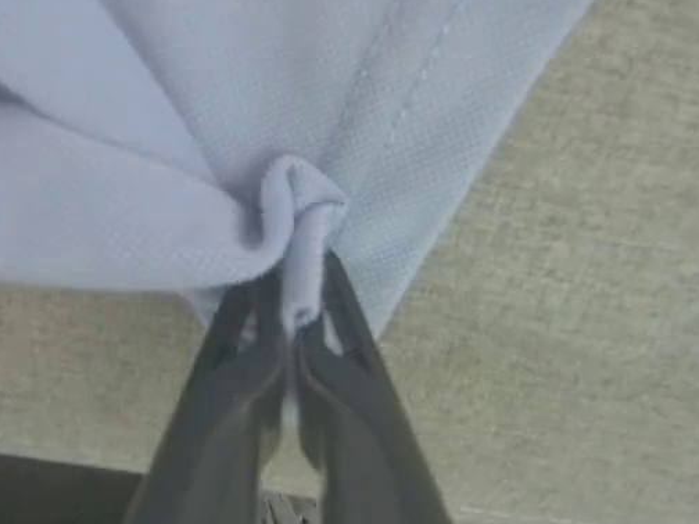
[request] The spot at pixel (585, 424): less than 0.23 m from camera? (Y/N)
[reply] Y
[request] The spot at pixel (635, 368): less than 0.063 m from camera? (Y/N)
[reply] N
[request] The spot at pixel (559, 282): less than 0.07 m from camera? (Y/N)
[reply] N
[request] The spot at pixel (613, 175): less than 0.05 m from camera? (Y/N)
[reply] N
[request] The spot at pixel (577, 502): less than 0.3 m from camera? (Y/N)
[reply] Y
